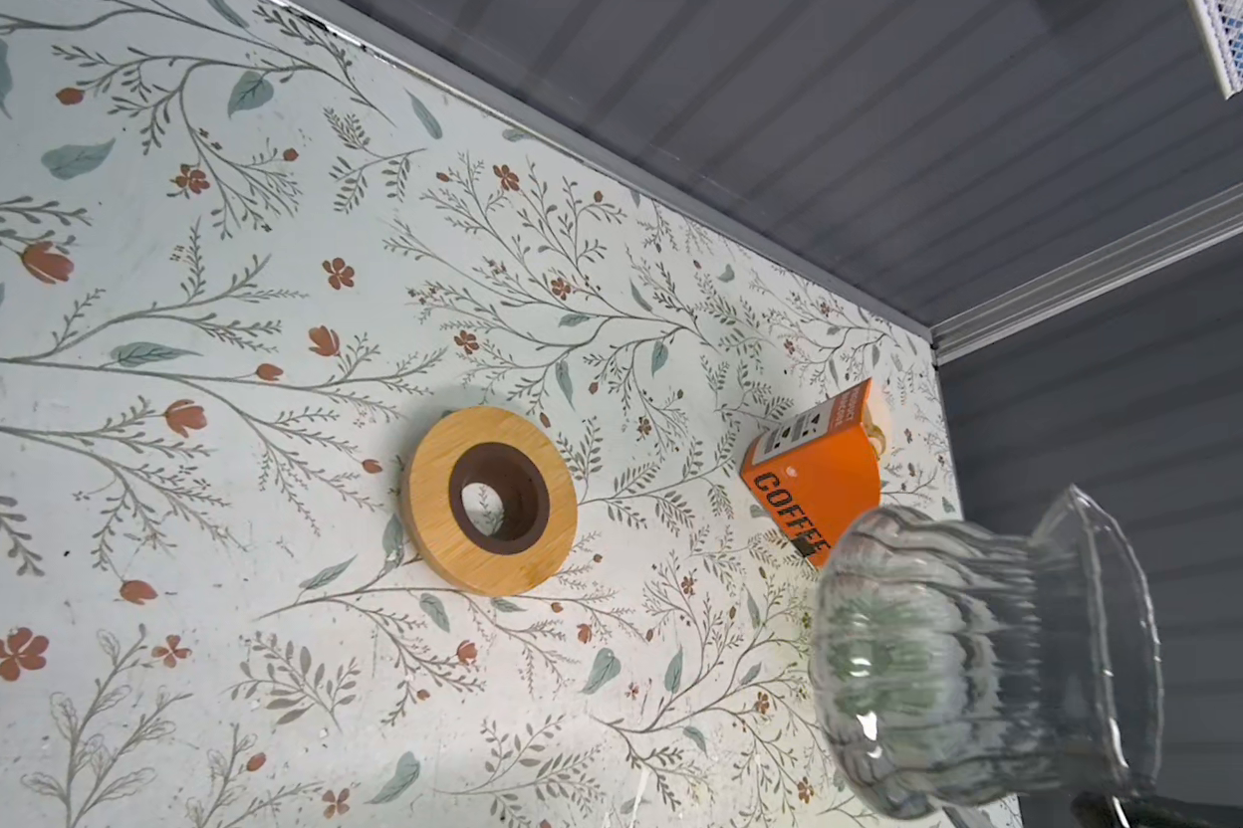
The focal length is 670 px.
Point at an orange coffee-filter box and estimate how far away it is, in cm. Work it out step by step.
Location: (810, 466)
Opposite edges: (772, 516), (889, 428)
Span in pixels = √((889 - 772)² + (516 - 428)²) = 146 px
True span ≈ 11.4 cm
Distance = focal length × true span / span in pixels = 670 × 11.4 / 146 = 52.3 cm
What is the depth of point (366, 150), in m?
0.391
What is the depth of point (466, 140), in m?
0.441
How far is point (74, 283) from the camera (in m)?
0.284
